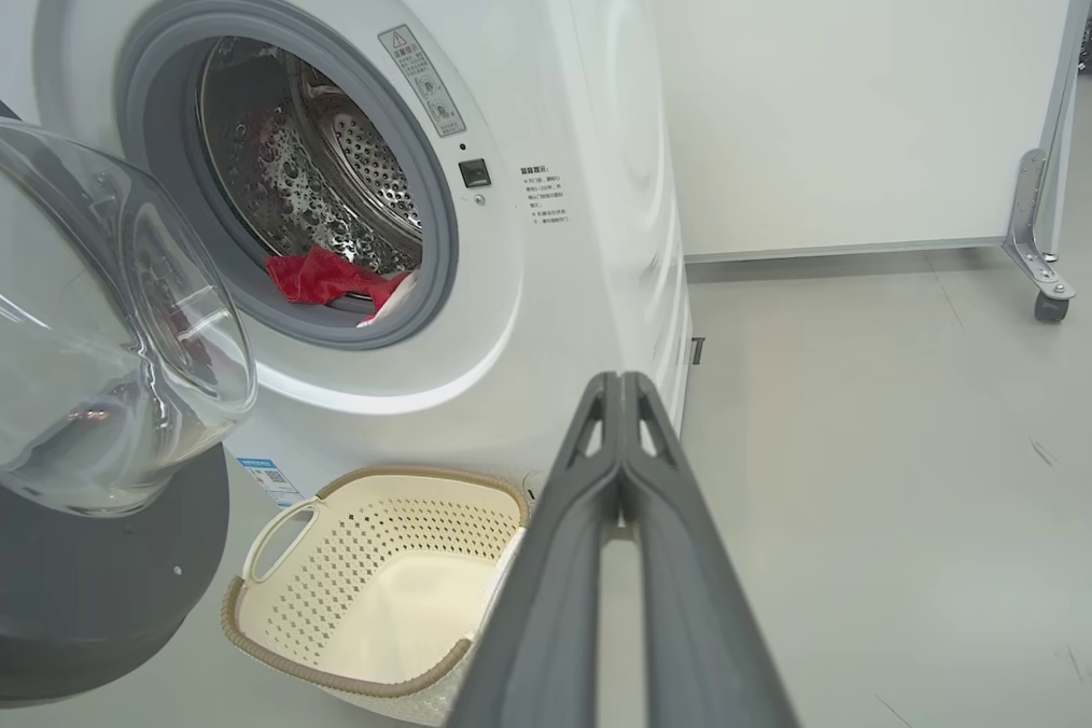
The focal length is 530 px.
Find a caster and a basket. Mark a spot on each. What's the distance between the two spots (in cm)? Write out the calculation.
Caster: at (1052, 309), depth ≈ 77.8 cm
Basket: at (363, 613), depth ≈ 62.0 cm
Offset across the image ≈ 104.5 cm
Depth offset = 77.8 − 62.0 = 15.8 cm
Straight-line distance = √(offset across the image² + depth offset²) = √(104.5² + 15.8²) = 105.7 cm
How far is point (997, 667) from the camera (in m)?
0.451
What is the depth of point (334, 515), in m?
0.611
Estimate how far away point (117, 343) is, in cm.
32.7
